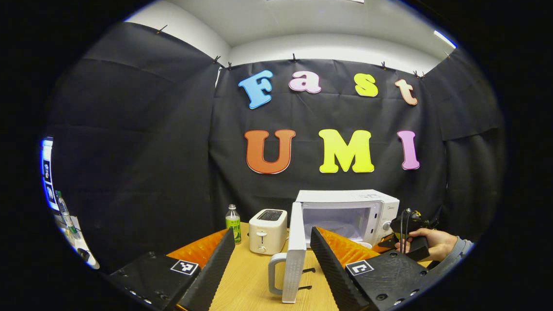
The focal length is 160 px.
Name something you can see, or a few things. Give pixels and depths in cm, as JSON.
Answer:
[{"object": "green-labelled bottle", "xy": [233, 223], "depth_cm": 50.6}, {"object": "white microwave", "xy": [347, 212], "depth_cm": 58.4}, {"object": "white toaster", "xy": [269, 224], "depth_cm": 46.1}]

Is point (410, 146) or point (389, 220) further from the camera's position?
point (410, 146)

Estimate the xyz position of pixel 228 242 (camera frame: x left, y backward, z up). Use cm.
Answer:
(4.5, -11.6, -9.1)

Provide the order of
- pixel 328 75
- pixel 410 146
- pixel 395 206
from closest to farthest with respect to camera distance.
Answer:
pixel 395 206 → pixel 410 146 → pixel 328 75

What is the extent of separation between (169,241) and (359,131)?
1345mm

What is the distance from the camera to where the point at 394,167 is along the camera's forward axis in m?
0.724

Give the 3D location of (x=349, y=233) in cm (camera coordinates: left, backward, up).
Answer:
(-30.6, -51.2, -37.0)

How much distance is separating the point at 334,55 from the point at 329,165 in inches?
40.93

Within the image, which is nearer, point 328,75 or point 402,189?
point 402,189

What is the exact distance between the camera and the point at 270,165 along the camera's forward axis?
86.0 centimetres

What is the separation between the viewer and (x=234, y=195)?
33.57 inches

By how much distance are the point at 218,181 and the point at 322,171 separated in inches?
24.31

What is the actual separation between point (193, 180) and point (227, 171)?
215 millimetres

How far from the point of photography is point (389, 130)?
78.0cm

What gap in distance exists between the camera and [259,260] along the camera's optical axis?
40.5cm

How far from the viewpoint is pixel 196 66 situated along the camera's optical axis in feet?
2.524

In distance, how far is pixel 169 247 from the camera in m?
0.553

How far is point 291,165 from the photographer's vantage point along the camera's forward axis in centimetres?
84.9
